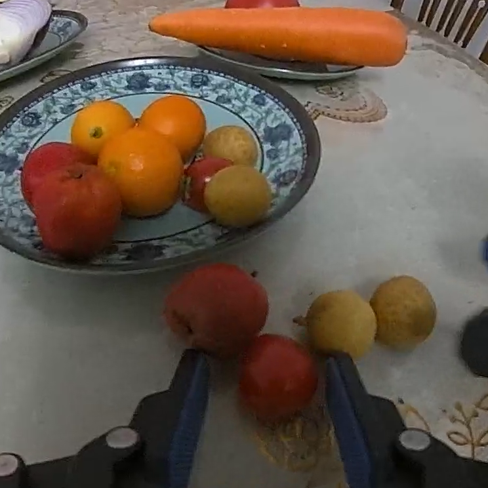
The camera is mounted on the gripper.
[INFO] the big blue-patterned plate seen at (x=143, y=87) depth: 23.0 centimeters
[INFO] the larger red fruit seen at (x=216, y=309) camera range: 11.6 centimeters
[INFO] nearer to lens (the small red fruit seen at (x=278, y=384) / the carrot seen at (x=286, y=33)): The small red fruit
